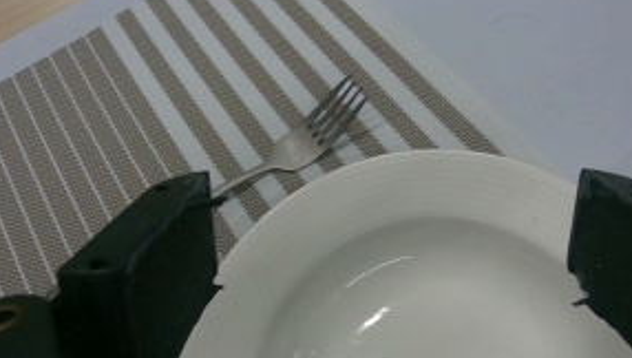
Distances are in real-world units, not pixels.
How far is it from pixel <330, 166> over to pixel <518, 102>?
The real-world distance between pixel <330, 166> and pixel <518, 102> is approximately 11.1 centimeters.

distance from camera to the fork?
The scene depth at the fork is 27.1 centimeters.

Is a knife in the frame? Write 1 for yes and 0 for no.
0

